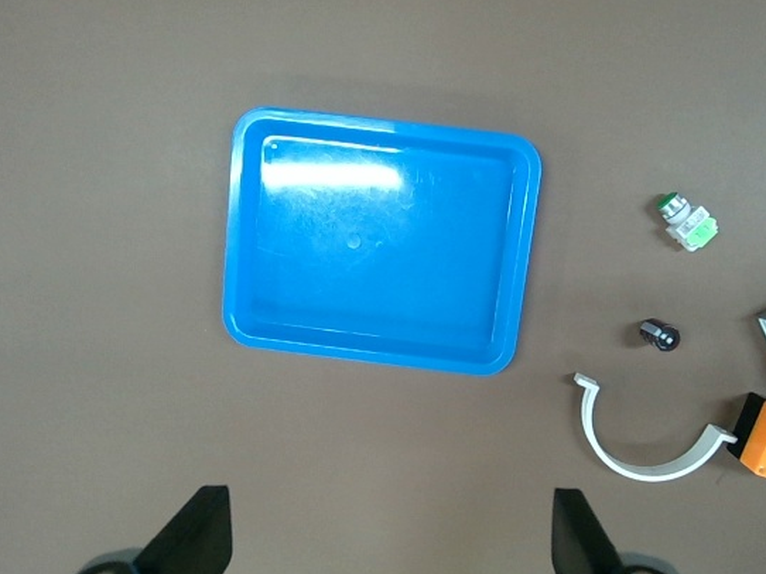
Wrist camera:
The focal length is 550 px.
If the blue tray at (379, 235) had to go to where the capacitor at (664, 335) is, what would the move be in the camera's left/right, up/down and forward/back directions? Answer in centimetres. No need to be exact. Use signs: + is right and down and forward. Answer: [31, 11, -4]
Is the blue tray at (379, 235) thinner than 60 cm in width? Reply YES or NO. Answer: YES
